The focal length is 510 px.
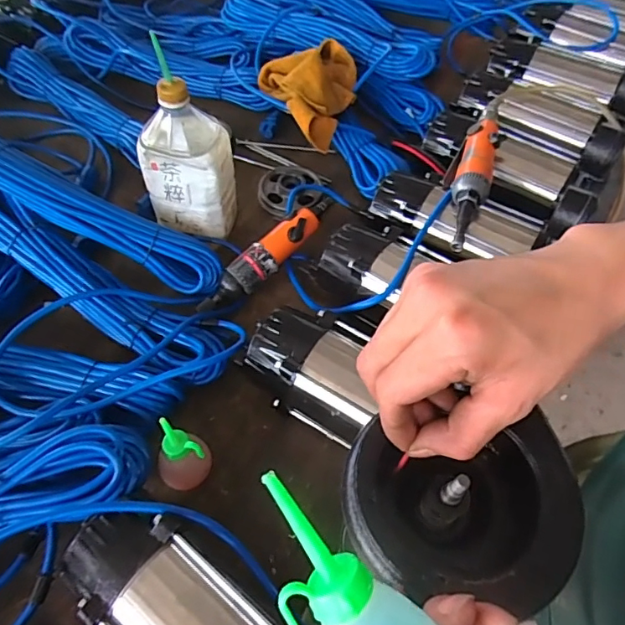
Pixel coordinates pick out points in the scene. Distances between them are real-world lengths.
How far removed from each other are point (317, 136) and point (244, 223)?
15.6cm

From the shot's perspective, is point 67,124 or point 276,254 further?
point 67,124

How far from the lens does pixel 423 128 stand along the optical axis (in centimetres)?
78.0

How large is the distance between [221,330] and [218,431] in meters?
0.11

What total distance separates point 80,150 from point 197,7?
1.477 feet

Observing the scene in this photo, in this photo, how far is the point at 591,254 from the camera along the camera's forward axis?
0.794 feet

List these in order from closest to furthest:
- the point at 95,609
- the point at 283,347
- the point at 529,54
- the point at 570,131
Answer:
the point at 95,609, the point at 283,347, the point at 570,131, the point at 529,54

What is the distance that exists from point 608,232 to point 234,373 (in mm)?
391

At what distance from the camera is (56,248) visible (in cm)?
56.2

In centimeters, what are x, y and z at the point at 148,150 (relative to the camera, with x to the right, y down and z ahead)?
(-17.6, -17.4, 54.5)

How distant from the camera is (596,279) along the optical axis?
230 mm

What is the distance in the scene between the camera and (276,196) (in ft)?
2.27

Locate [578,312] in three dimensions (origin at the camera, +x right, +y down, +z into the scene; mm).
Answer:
(117, 0, 223)

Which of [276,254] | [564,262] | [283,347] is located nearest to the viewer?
[564,262]

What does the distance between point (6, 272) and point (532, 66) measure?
804 mm

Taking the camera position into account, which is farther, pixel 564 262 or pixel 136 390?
pixel 136 390

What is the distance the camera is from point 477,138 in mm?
611

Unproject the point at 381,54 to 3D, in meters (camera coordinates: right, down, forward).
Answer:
(0.109, -0.406, 0.796)

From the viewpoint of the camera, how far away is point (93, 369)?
0.51 meters

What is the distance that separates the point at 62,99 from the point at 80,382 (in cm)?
51.2

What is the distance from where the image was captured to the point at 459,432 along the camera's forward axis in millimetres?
245

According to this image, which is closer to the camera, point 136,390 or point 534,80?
point 136,390

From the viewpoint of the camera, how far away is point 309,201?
27.30 inches
